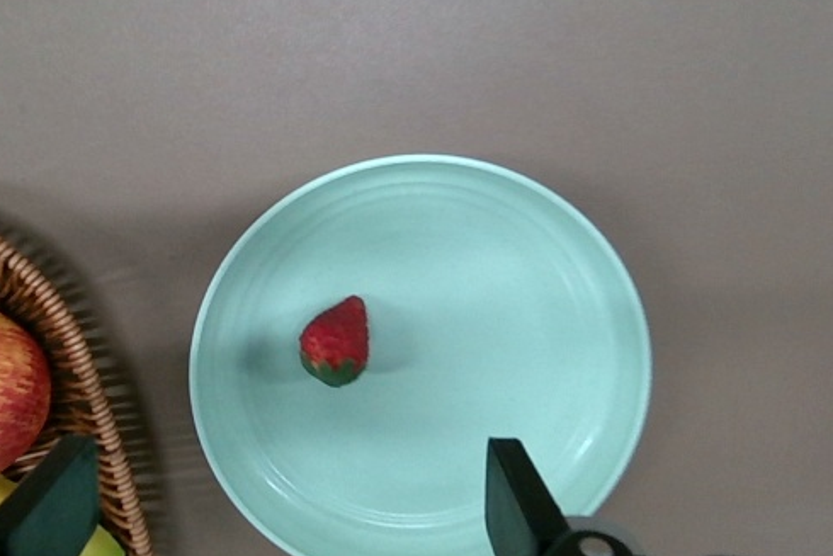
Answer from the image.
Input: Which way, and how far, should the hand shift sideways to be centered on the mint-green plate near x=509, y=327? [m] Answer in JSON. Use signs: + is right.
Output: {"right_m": 0.089}
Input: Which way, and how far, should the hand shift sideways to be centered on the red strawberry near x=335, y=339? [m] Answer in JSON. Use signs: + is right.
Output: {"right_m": 0.010}
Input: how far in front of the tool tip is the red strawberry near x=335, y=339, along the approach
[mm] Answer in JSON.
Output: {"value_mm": 105}
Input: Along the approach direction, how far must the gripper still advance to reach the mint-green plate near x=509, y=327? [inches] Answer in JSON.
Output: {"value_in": 5.3}
